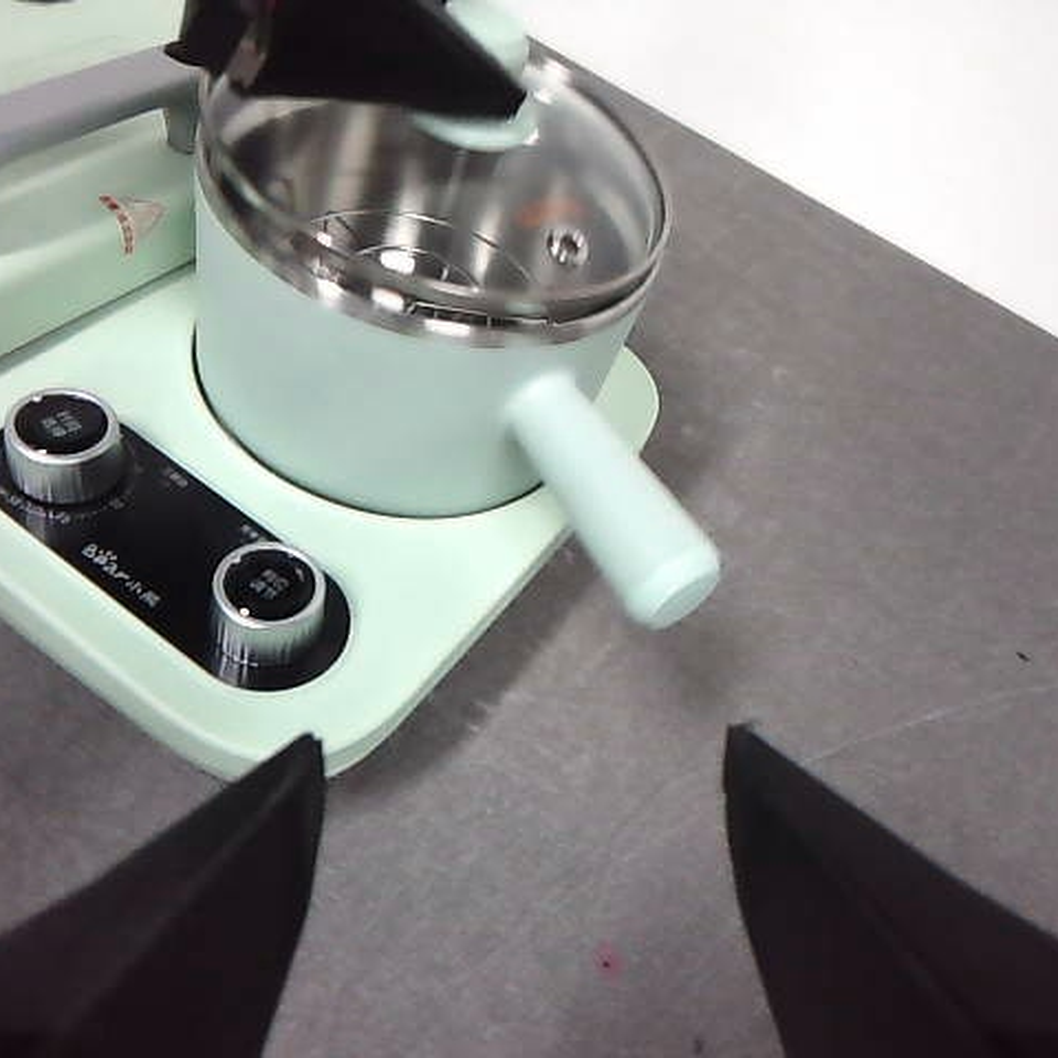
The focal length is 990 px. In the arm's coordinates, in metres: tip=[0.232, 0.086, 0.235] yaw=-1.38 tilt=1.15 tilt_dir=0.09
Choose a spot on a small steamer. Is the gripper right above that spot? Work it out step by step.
Small steamer: at (373, 375)
Where the gripper would land: below the image
Error right in the image ≈ -0.028 m
Error up in the image ≈ 0.176 m
Image right, in the arm's axes = (cos(yaw), sin(yaw)) = (cos(-1.38), sin(-1.38)) = (0.190, -0.982)
Image up, in the arm's axes = (-sin(yaw), cos(yaw)) = (0.982, 0.190)
Move = error right × image right + error up × image up = -0.028 × (0.190, -0.982) + 0.176 × (0.982, 0.190) = (0.168, 0.061) m
New position = tip + move = (0.232, 0.086) + (0.168, 0.061) = (0.400, 0.147) m
Length of the move = √(0.168² + 0.061²) = 0.179 m
Lined up (within 0.02 m)? 0.179 ≥ 0.02, so no
